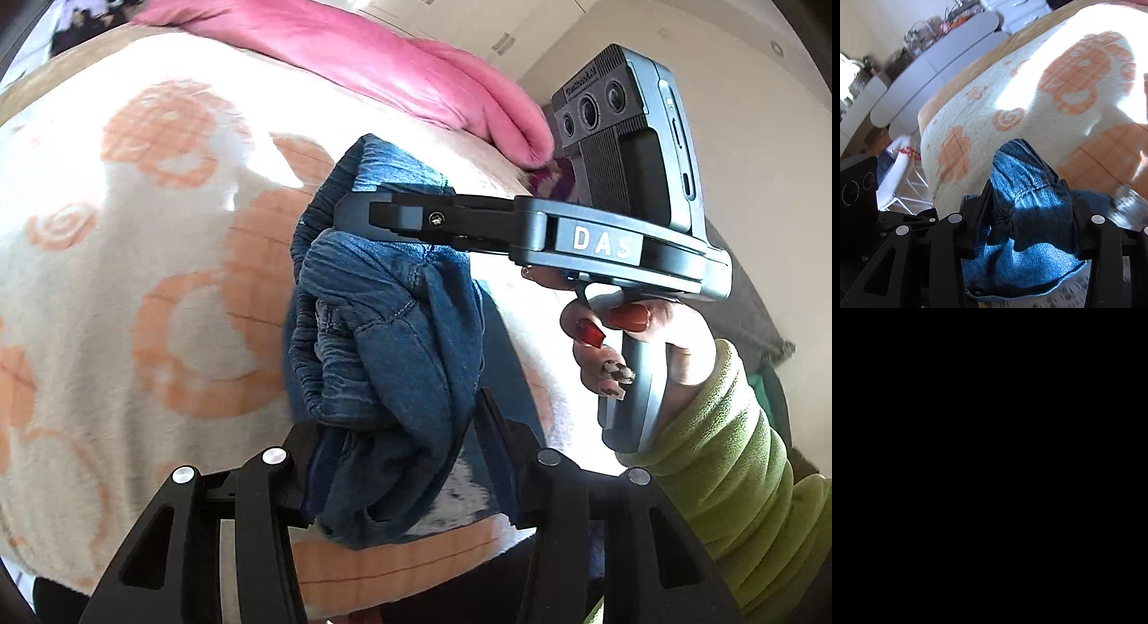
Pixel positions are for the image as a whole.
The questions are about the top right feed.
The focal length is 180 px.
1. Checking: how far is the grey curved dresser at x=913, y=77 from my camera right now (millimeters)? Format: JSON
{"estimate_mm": 1072}
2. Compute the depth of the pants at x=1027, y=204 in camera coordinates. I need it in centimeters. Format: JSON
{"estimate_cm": 9.1}
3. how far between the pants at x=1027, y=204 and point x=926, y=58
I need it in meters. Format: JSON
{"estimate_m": 1.253}
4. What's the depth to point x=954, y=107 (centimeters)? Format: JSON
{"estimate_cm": 46.2}
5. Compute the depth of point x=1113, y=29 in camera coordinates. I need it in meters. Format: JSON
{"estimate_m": 0.311}
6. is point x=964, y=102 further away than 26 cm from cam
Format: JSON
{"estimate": true}
